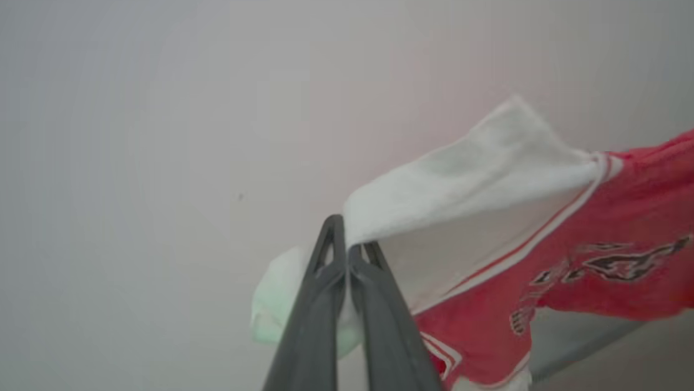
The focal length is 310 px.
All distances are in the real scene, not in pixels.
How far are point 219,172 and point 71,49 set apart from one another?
18.4 centimetres

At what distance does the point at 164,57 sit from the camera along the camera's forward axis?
0.294 m

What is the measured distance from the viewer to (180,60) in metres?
0.296

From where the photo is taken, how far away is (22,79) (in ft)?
0.926

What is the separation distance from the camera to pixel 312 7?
0.304m

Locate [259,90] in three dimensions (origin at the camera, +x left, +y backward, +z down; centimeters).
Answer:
(9.0, -31.2, -10.8)

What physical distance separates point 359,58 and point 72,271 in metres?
0.390

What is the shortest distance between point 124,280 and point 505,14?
1.734 ft

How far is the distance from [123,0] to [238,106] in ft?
0.479

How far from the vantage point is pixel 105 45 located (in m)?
0.285

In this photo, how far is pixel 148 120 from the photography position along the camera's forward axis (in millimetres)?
307

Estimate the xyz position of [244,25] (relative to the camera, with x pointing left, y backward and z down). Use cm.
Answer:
(10.3, -29.7, -17.1)

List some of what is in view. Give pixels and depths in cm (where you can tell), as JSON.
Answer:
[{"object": "white sleeve", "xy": [480, 168]}, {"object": "garment", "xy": [636, 235]}, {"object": "pale wall", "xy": [136, 116], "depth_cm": 30.4}]

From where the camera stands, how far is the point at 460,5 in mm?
323

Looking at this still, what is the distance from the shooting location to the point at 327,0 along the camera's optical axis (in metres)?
0.305
